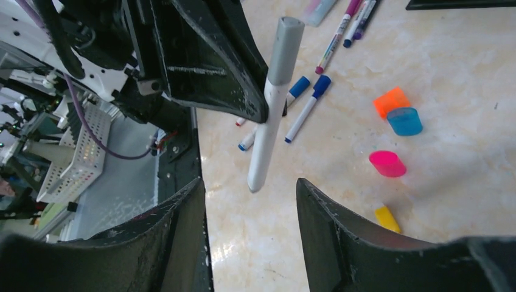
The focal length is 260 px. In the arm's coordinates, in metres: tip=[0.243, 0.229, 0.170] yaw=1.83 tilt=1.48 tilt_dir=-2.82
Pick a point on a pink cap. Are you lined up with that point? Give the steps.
Pink cap: at (386, 161)
Going straight down, the gripper lands at: (351, 242)
Gap right in the picture ≈ 0.056 m
Gap up in the picture ≈ 0.055 m
Picture right, in the arm's axes = (cos(yaw), sin(yaw)) = (cos(1.83), sin(1.83)) = (-0.256, 0.967)
Picture up, in the arm's axes = (-sin(yaw), cos(yaw)) = (-0.967, -0.256)
Move = gap right × picture right + gap up × picture up = 0.056 × (-0.256, 0.967) + 0.055 × (-0.967, -0.256) = (-0.068, 0.040) m
New position = tip + move = (0.243, 0.229) + (-0.068, 0.040) = (0.175, 0.269) m
Length of the move = √((-0.068)² + 0.040²) = 0.079 m
Lined up (within 0.02 m)? 0.079 ≥ 0.02, so no
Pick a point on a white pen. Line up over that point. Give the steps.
White pen: at (291, 27)
Going straight down, the gripper lands at: (351, 242)
Gap right in the picture ≈ 0.057 m, after correcting for the viewing angle (in raw pixels, the point is left of the landing spot)
Gap up in the picture ≈ 0.040 m
Picture right, in the arm's axes = (cos(yaw), sin(yaw)) = (cos(1.83), sin(1.83)) = (-0.256, 0.967)
Picture up, in the arm's axes = (-sin(yaw), cos(yaw)) = (-0.967, -0.256)
Move = gap right × picture right + gap up × picture up = 0.057 × (-0.256, 0.967) + 0.040 × (-0.967, -0.256) = (-0.053, 0.045) m
New position = tip + move = (0.243, 0.229) + (-0.053, 0.045) = (0.190, 0.274) m
Length of the move = √((-0.053)² + 0.045²) = 0.070 m
Lined up before moving (within 0.02 m)? 0.070 ≥ 0.02, so no
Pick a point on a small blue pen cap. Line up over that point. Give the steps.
Small blue pen cap: at (321, 85)
Going straight down, the gripper lands at: (351, 242)
Gap right in the picture ≈ 0.006 m, after correcting for the viewing angle (in raw pixels, the point is left of the landing spot)
Gap up in the picture ≈ 0.201 m
Picture right, in the arm's axes = (cos(yaw), sin(yaw)) = (cos(1.83), sin(1.83)) = (-0.256, 0.967)
Picture up, in the arm's axes = (-sin(yaw), cos(yaw)) = (-0.967, -0.256)
Move = gap right × picture right + gap up × picture up = 0.006 × (-0.256, 0.967) + 0.201 × (-0.967, -0.256) = (-0.196, -0.046) m
New position = tip + move = (0.243, 0.229) + (-0.196, -0.046) = (0.047, 0.183) m
Length of the move = √((-0.196)² + (-0.046)²) = 0.201 m
Lined up before moving (within 0.02 m)? 0.201 ≥ 0.02, so no
